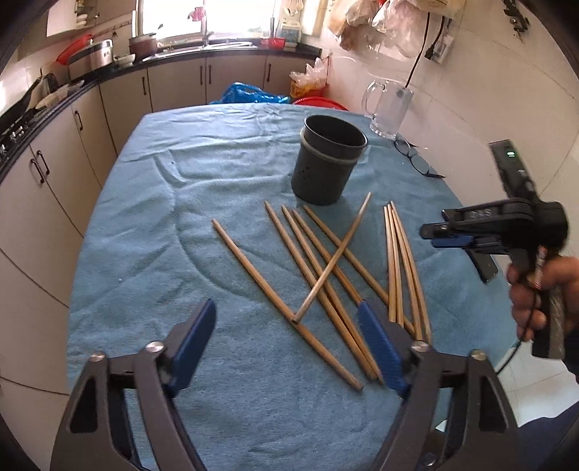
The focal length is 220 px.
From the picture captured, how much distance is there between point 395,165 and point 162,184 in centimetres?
43.8

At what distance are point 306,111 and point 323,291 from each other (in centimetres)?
48.3

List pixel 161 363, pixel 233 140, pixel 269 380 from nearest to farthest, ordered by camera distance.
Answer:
1. pixel 161 363
2. pixel 269 380
3. pixel 233 140

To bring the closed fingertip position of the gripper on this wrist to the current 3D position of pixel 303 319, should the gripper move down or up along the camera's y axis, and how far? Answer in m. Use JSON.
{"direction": "down", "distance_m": 0.039}

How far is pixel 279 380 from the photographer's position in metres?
0.164

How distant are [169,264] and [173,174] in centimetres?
15.7

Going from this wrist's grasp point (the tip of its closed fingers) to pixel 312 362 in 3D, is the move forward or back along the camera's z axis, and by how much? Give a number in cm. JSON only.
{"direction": "forward", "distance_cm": 4.8}

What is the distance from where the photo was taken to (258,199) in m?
0.286

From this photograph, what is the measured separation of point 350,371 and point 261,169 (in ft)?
0.958

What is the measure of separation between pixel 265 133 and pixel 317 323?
13.93 inches

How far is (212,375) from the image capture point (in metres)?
0.157

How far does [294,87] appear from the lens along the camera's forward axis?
1037 millimetres

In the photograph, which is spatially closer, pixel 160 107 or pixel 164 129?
pixel 164 129

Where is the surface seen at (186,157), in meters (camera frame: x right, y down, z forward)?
(-0.166, -0.139, 0.320)

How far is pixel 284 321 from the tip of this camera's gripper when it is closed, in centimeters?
7.9

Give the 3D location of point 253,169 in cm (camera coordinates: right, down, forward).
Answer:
(-5.2, -10.9, 32.3)

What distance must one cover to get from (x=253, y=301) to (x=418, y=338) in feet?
0.579

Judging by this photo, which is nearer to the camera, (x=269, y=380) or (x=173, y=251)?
(x=269, y=380)

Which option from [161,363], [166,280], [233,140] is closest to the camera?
[161,363]

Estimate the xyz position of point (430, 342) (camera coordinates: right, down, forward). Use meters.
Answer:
(0.157, 0.110, 0.190)

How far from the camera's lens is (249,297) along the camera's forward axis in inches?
8.18

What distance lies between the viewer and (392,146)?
0.473m

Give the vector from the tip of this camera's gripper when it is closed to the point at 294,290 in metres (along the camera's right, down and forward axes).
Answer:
(0.007, 0.014, 0.090)

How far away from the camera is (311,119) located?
24.7cm

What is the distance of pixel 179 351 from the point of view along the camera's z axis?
0.069 meters

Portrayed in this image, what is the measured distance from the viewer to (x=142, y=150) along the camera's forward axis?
0.319 meters
